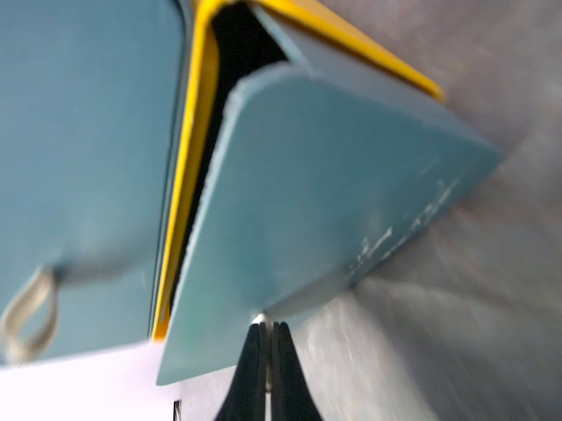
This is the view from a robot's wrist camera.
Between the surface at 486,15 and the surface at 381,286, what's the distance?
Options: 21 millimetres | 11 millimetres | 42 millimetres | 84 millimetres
84 millimetres
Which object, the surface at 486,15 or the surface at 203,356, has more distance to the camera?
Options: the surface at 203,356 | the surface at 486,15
the surface at 203,356
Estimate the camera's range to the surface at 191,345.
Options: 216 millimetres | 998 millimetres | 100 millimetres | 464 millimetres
100 millimetres
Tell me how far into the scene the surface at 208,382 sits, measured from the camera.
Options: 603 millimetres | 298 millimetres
298 millimetres
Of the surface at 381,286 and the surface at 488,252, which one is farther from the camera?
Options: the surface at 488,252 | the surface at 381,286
the surface at 381,286
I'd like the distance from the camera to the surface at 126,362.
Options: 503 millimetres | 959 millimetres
503 millimetres
